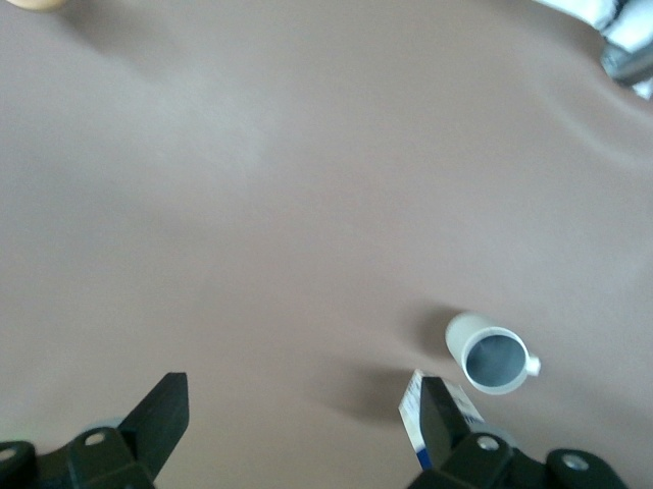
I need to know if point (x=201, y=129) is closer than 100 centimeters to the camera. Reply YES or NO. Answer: YES
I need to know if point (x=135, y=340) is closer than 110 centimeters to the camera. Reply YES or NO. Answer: YES
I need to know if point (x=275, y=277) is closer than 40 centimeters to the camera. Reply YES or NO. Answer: NO
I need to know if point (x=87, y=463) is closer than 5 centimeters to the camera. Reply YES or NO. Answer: NO
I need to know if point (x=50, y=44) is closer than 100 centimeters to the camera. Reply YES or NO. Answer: YES
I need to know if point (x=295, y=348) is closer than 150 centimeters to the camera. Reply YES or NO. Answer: YES
